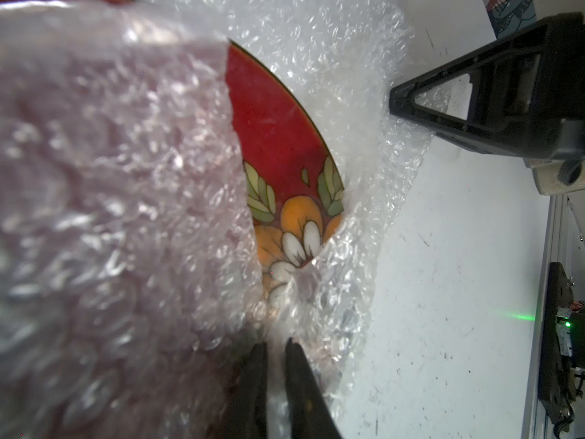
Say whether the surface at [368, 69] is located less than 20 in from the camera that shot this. Yep.
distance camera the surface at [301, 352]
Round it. 3 in.
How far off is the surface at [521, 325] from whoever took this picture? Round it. 12 in.
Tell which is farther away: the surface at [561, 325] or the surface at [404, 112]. The surface at [561, 325].
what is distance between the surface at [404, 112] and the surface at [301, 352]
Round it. 6 in.
